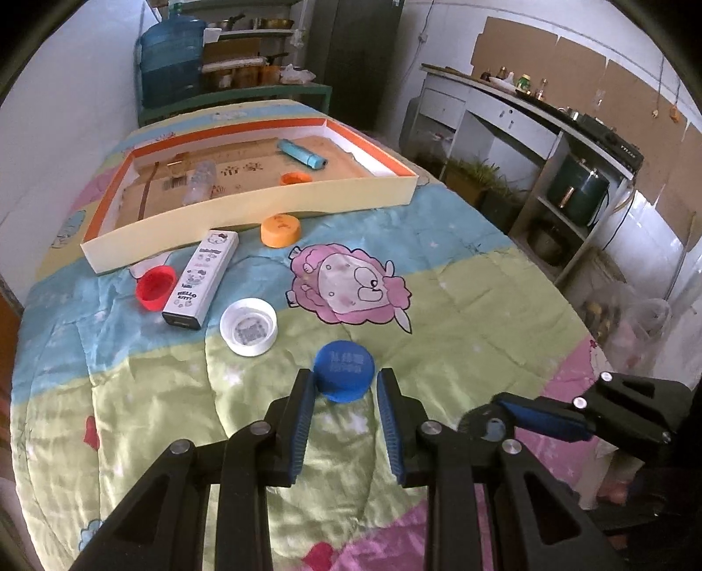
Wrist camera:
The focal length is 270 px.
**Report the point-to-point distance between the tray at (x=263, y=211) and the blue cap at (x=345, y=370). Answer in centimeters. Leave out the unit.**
13.8

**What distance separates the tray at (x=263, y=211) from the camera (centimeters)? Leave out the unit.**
18.8

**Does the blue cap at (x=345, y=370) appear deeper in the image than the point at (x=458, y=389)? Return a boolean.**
false

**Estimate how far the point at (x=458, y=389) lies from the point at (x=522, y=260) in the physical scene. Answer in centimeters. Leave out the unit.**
18.3

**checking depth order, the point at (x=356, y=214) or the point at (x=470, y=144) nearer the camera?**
point at (x=356, y=214)

